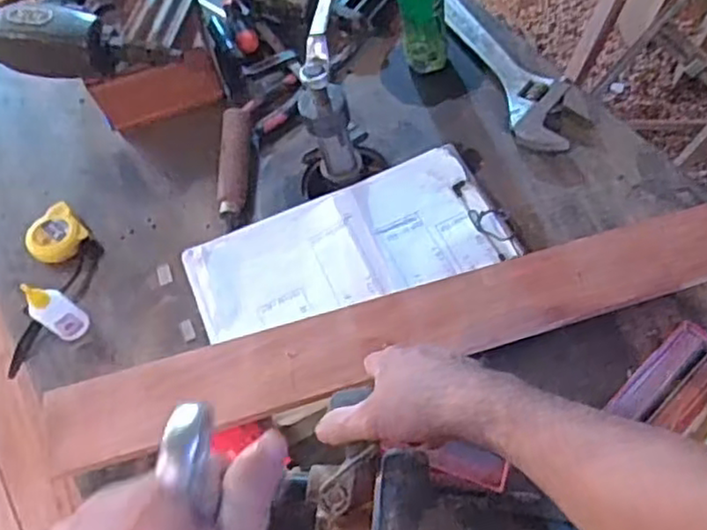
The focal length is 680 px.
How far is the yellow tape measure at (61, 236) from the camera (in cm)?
75.8
